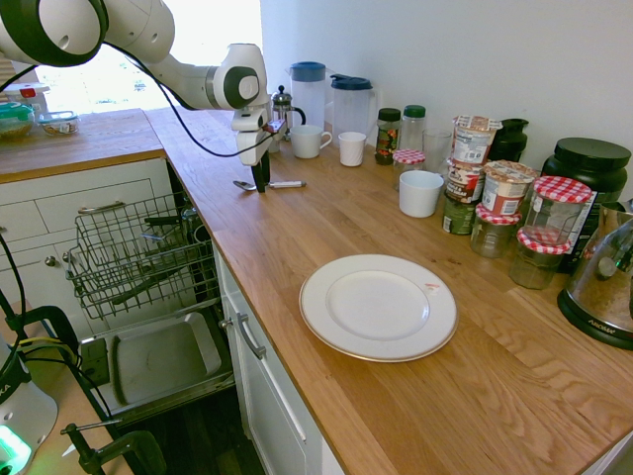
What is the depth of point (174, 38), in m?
0.62
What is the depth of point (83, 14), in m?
0.43
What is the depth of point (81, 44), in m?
0.45
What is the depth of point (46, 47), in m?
0.42
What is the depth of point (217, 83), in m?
0.78
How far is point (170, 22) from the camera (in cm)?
60.0
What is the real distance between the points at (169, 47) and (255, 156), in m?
0.31
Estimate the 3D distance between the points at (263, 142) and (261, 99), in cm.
10.6
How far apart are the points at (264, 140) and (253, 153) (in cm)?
9.6
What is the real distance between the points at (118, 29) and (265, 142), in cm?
45.3
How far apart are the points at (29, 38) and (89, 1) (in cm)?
8.1
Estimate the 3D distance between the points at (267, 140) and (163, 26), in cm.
41.8
